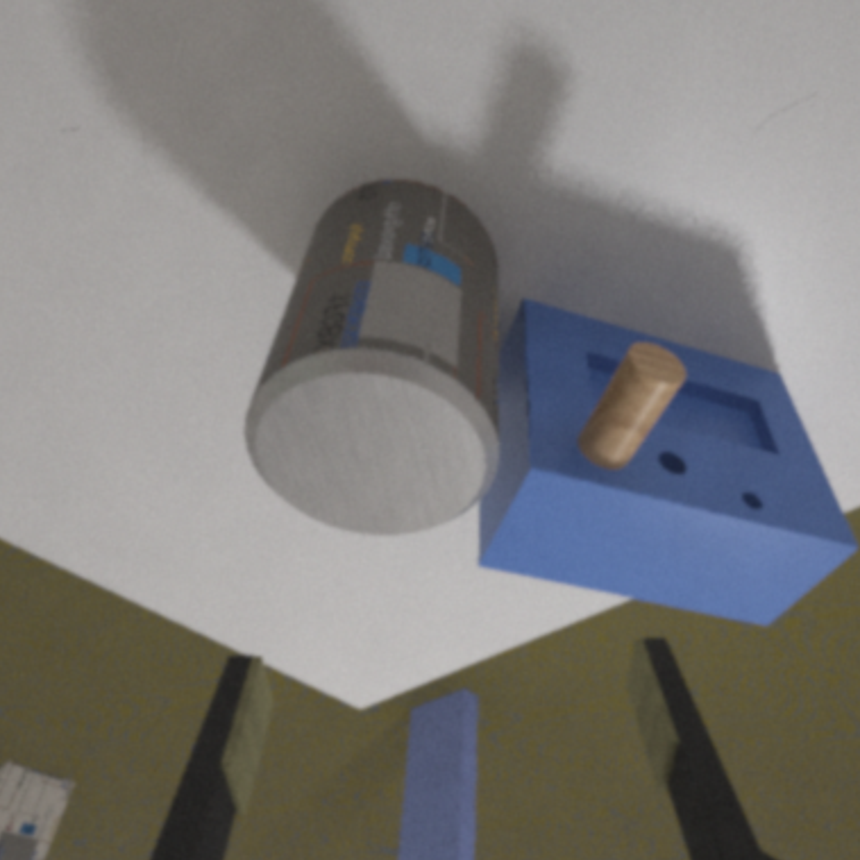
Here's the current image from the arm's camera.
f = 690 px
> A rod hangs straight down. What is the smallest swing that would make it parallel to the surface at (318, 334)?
0 degrees
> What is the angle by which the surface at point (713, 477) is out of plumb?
0 degrees
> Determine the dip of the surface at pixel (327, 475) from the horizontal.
0 degrees
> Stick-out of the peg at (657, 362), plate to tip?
1.5 inches
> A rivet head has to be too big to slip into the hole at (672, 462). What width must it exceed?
0.4 inches
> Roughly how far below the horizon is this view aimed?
47 degrees
